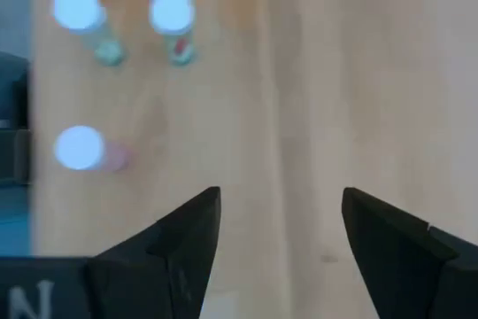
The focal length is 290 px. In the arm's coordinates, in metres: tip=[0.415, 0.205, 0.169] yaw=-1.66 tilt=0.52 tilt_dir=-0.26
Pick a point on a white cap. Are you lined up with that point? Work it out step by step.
White cap: pixel (79, 145)
Going straight down, the gripper lands at: (250, 203)
Offset right in the image ≈ -0.107 m
Offset up in the image ≈ 0.034 m
Image right, in the arm's axes = (cos(yaw), sin(yaw)) = (cos(-1.66), sin(-1.66)) = (-0.089, -0.996)
Image up, in the arm's axes = (-sin(yaw), cos(yaw)) = (0.996, -0.089)
Move = offset right * image right + offset up * image up = -0.107 * (-0.089, -0.996) + 0.034 * (0.996, -0.089) = (0.043, 0.104) m
New position = tip + move = (0.415, 0.205) + (0.043, 0.104) = (0.458, 0.309) m
Length of the move = sqrt(0.043^2 + 0.104^2) = 0.113 m
Lined up (within 0.02 m)? 0.113 >= 0.02, so no
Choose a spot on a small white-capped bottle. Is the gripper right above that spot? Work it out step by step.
Small white-capped bottle: pixel (80, 16)
Going straight down, the gripper lands at: (250, 203)
Offset right in the image ≈ -0.113 m
Offset up in the image ≈ 0.114 m
Image right, in the arm's axes = (cos(yaw), sin(yaw)) = (cos(-1.66), sin(-1.66)) = (-0.089, -0.996)
Image up, in the arm's axes = (-sin(yaw), cos(yaw)) = (0.996, -0.089)
Move = offset right * image right + offset up * image up = -0.113 * (-0.089, -0.996) + 0.114 * (0.996, -0.089) = (0.124, 0.102) m
New position = tip + move = (0.415, 0.205) + (0.124, 0.102) = (0.539, 0.307) m
Length of the move = sqrt(0.124^2 + 0.102^2) = 0.161 m
Lined up (within 0.02 m)? 0.161 >= 0.02, so no
